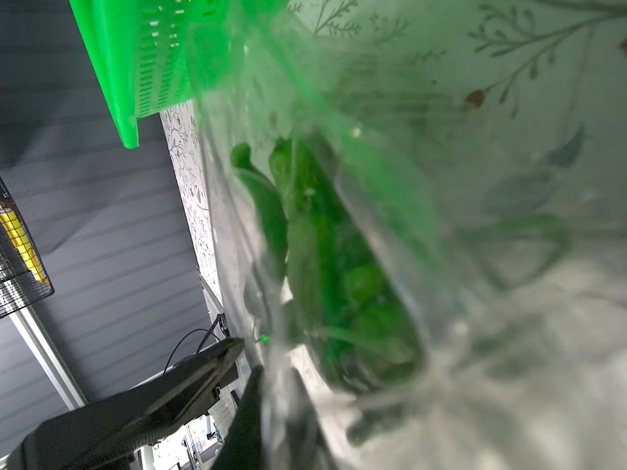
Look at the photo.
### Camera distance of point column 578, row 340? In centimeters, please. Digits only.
9.4

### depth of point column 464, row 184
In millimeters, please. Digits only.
106

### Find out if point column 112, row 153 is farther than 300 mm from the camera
Yes

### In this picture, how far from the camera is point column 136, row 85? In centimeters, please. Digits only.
14.0

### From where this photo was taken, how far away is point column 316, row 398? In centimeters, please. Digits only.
8.1

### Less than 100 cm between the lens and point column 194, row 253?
Yes

